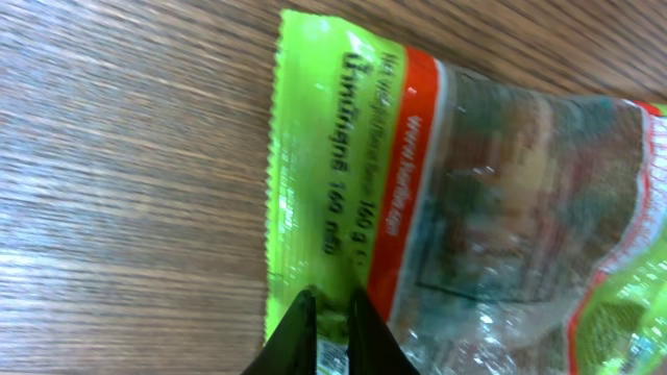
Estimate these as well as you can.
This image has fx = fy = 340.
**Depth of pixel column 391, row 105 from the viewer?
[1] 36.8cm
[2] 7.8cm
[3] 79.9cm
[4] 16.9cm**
2

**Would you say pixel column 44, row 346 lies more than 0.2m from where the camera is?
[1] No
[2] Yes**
1

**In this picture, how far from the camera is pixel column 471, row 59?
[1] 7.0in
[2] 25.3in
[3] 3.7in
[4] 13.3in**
3

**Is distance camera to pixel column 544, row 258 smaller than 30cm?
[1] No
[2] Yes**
2

